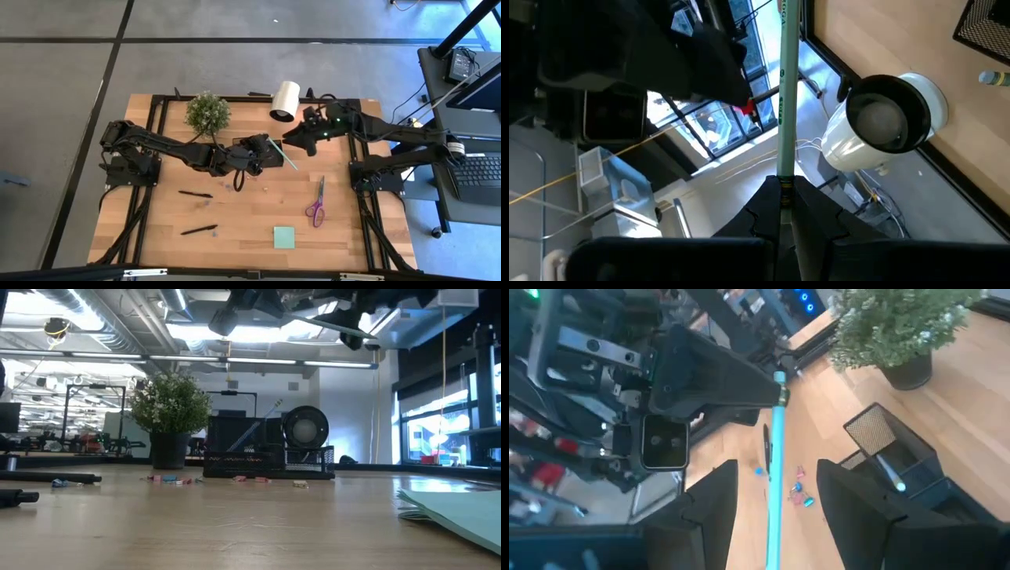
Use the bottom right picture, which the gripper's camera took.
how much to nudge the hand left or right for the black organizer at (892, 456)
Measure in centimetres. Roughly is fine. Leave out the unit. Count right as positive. +18
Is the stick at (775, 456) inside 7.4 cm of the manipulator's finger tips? yes
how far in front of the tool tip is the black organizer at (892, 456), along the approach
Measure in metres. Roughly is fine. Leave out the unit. 0.23
